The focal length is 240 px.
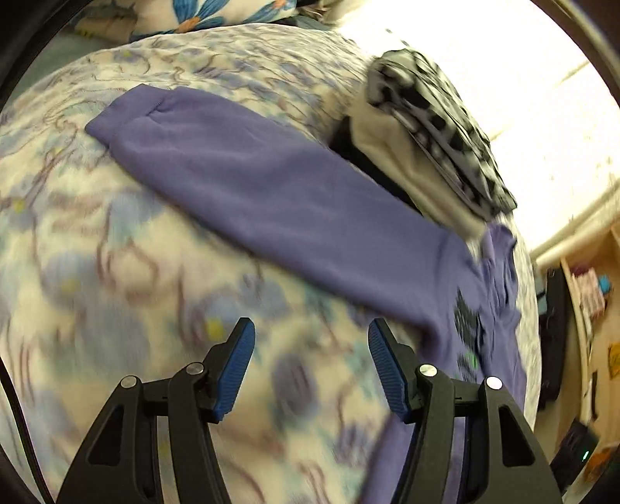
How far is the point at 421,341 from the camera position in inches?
8.32

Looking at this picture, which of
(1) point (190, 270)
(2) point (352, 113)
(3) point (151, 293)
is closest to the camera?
(3) point (151, 293)

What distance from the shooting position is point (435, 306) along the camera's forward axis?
222 mm

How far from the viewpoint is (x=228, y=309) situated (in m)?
0.135

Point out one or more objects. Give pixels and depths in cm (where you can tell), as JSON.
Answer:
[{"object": "bedspread", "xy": [97, 252]}, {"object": "outstretched sleeve", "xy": [271, 201], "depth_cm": 17.1}]

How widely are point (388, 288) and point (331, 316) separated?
0.055 metres

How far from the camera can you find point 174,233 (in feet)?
0.440

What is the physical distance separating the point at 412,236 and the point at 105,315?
29.6 centimetres

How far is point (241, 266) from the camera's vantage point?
6.01 inches

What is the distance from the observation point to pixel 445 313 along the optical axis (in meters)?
0.233

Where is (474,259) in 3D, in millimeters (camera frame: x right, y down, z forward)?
(333, -8, 394)

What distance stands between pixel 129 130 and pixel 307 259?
178 millimetres

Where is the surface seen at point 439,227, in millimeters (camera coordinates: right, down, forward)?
(192, -51, 310)

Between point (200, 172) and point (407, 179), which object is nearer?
point (200, 172)

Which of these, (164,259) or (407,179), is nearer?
(164,259)

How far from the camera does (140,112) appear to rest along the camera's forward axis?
13.6 centimetres

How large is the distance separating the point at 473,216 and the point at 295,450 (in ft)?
1.179

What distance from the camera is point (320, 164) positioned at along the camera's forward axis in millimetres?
220
